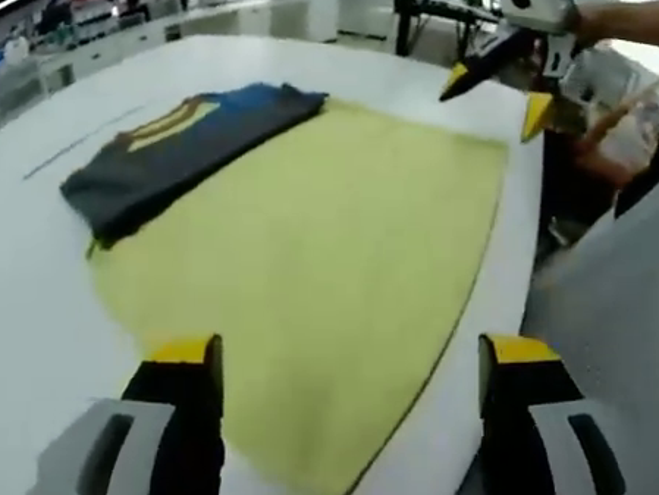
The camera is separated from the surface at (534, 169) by 288 mm.
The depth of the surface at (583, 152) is 714 mm.
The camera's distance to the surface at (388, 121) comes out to 350 mm.
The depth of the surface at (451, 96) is 298 mm.
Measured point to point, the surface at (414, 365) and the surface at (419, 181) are 170 mm apart.
